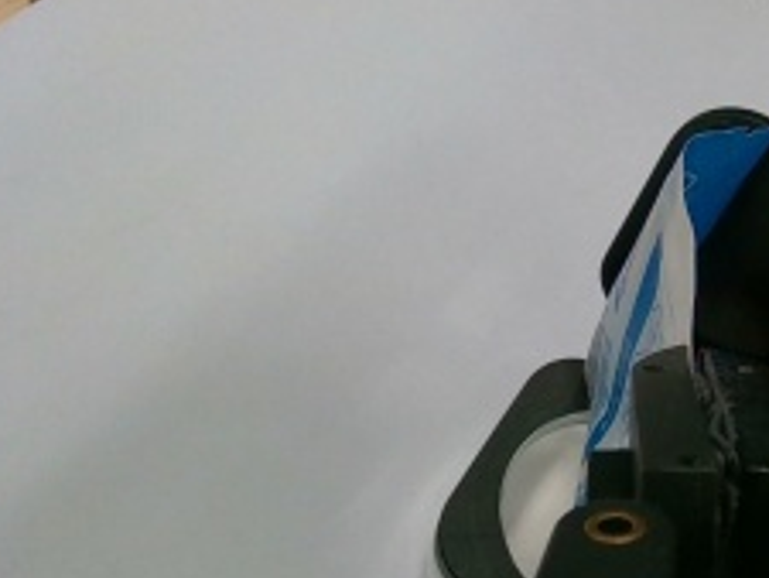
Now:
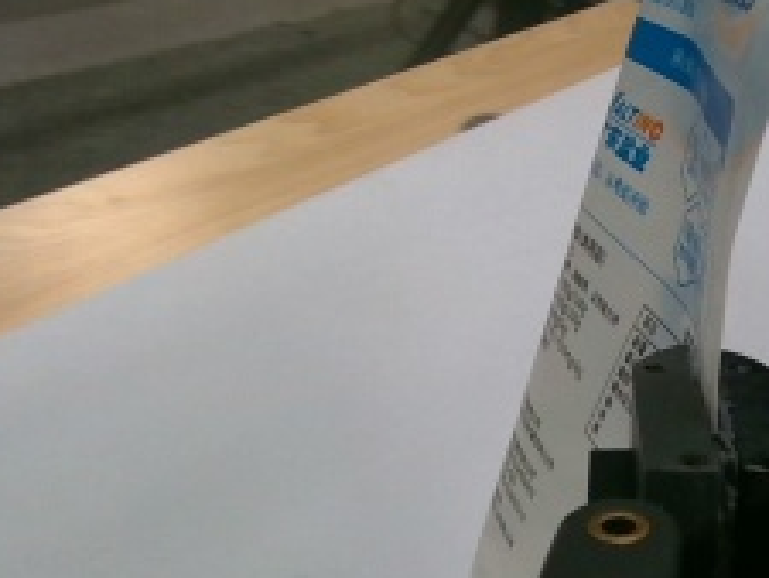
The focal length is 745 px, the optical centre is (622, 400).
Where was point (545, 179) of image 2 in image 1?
[166, 83]
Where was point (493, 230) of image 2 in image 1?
[84, 193]
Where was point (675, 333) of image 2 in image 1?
moved
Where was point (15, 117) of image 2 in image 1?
out of view
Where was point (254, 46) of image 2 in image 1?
out of view
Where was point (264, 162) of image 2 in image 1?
out of view
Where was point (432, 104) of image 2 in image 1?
out of view
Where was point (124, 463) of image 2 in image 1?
out of view
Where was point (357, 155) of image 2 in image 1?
out of view
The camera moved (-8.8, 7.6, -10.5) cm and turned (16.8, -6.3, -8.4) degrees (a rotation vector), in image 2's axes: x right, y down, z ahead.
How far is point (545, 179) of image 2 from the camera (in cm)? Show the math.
In image 1: (166, 83)
Lens distortion: small
With the camera's turn undone = (166, 83) rotated by (-16.8, 6.3, 8.4) degrees = (332, 280)
Parallax in x = 332 − 545 = -213 px
Pixels from centre = 332 − 622 = -290 px
Depth = (focal length × move right − pixels from centre × move ahead) / parallax = (745 × (-8.8) − (-290) × (-10.5)) / (-213) = (-6556 − 3045) / (-213) = -9601 / (-213) = 45.1 cm
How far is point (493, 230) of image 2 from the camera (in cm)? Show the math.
In image 1: (84, 193)
Lens distortion: small
With the camera's turn undone = (84, 193) rotated by (-16.8, 6.3, 8.4) degrees = (237, 360)
Parallax in x = 237 − 493 = -256 px
Pixels from centre = 237 − 622 = -385 px
Depth = (focal length × move right − pixels from centre × move ahead) / parallax = (745 × (-8.8) − (-385) × (-10.5)) / (-256) = (-6556 − 4042.5) / (-256) = -10598.5 / (-256) = 41.4 cm
